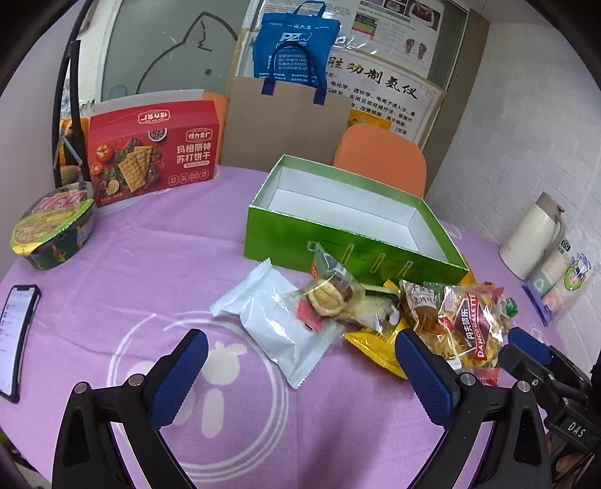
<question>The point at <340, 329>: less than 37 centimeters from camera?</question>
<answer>Yes</answer>
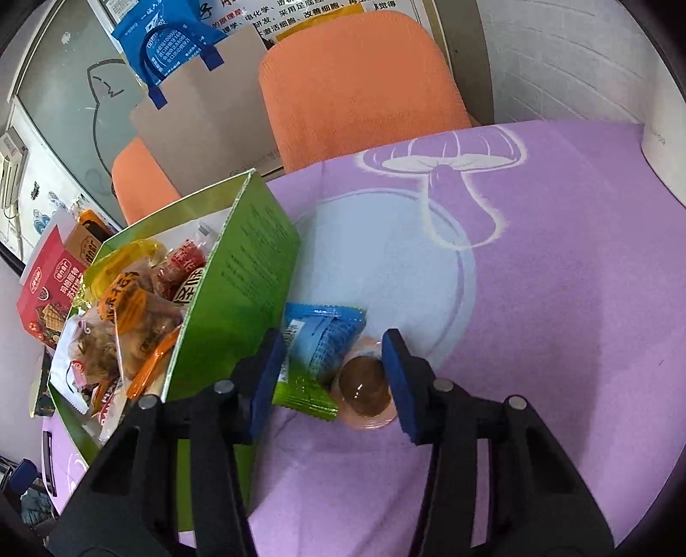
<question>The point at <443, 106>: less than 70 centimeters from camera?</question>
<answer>Yes</answer>
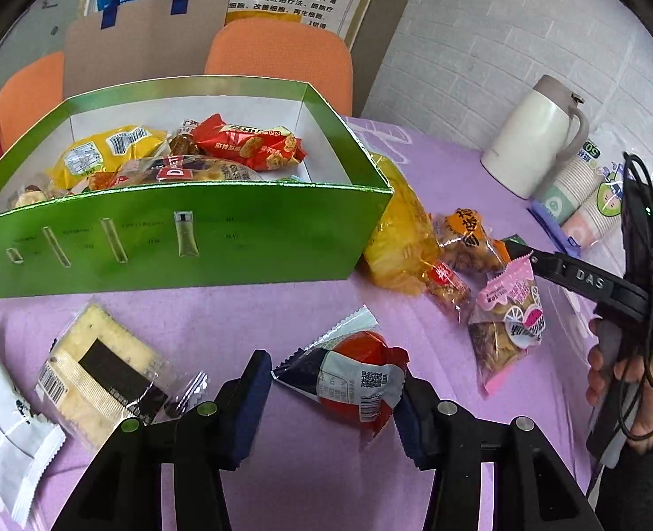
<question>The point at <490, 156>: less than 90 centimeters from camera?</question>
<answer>Yes</answer>
